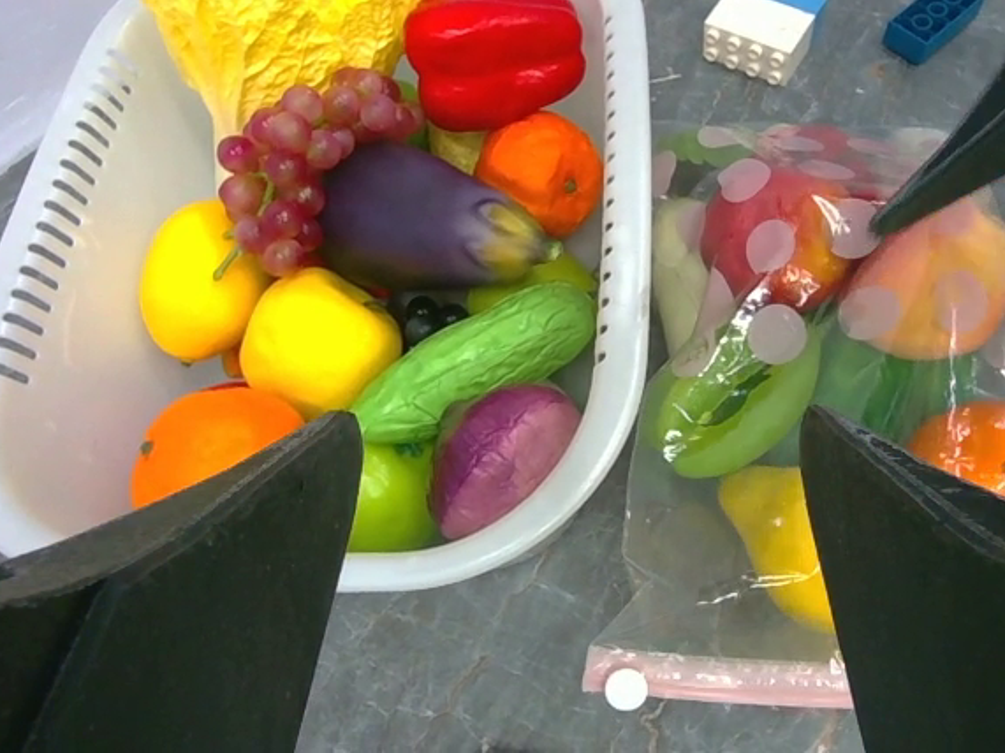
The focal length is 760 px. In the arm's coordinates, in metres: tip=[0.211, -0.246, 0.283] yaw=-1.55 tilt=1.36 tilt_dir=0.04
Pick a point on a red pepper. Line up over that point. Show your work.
Red pepper: pixel (495, 57)
Going straight down, the gripper lands at: (638, 609)
Error right in the picture ≈ -0.056 m
Error up in the picture ≈ 0.245 m
Picture right, in the arm's axes = (cos(yaw), sin(yaw)) = (cos(-1.55), sin(-1.55)) = (0.021, -1.000)
Picture up, in the arm's axes = (-sin(yaw), cos(yaw)) = (1.000, 0.021)
Move = error right × picture right + error up × picture up = -0.056 × (0.021, -1.000) + 0.245 × (1.000, 0.021) = (0.244, 0.061) m
New position = tip + move = (0.211, -0.246) + (0.244, 0.061) = (0.455, -0.185) m
Distance to move = √(0.244² + 0.061²) = 0.252 m
Lined up to begin with (within 0.02 m)? 0.252 ≥ 0.02, so no
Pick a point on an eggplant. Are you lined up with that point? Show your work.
Eggplant: pixel (423, 229)
Going straight down, the gripper lands at: (638, 609)
Error right in the picture ≈ -0.090 m
Error up in the picture ≈ 0.156 m
Picture right, in the arm's axes = (cos(yaw), sin(yaw)) = (cos(-1.55), sin(-1.55)) = (0.021, -1.000)
Picture up, in the arm's axes = (-sin(yaw), cos(yaw)) = (1.000, 0.021)
Move = error right × picture right + error up × picture up = -0.090 × (0.021, -1.000) + 0.156 × (1.000, 0.021) = (0.154, 0.093) m
New position = tip + move = (0.211, -0.246) + (0.154, 0.093) = (0.365, -0.153) m
Distance to move = √(0.154² + 0.093²) = 0.180 m
Lined up (within 0.02 m)? 0.180 ≥ 0.02, so no
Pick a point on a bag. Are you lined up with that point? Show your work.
Bag: pixel (815, 314)
Going straight down, the gripper lands at: (638, 609)
Error right in the picture ≈ 0.086 m
Error up in the picture ≈ 0.107 m
Picture right, in the arm's axes = (cos(yaw), sin(yaw)) = (cos(-1.55), sin(-1.55)) = (0.021, -1.000)
Picture up, in the arm's axes = (-sin(yaw), cos(yaw)) = (1.000, 0.021)
Move = error right × picture right + error up × picture up = 0.086 × (0.021, -1.000) + 0.107 × (1.000, 0.021) = (0.109, -0.084) m
New position = tip + move = (0.211, -0.246) + (0.109, -0.084) = (0.320, -0.330) m
Distance to move = √(0.109² + (-0.084)²) = 0.138 m
Lined up (within 0.02 m)? 0.138 ≥ 0.02, so no
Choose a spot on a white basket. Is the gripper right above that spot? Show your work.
White basket: pixel (64, 382)
Going straight down, the gripper lands at: (638, 609)
Error right in the picture ≈ -0.254 m
Error up in the picture ≈ 0.089 m
Picture right, in the arm's axes = (cos(yaw), sin(yaw)) = (cos(-1.55), sin(-1.55)) = (0.021, -1.000)
Picture up, in the arm's axes = (-sin(yaw), cos(yaw)) = (1.000, 0.021)
Move = error right × picture right + error up × picture up = -0.254 × (0.021, -1.000) + 0.089 × (1.000, 0.021) = (0.084, 0.256) m
New position = tip + move = (0.211, -0.246) + (0.084, 0.256) = (0.295, 0.010) m
Distance to move = √(0.084² + 0.256²) = 0.269 m
Lined up (within 0.02 m)? 0.269 ≥ 0.02, so no
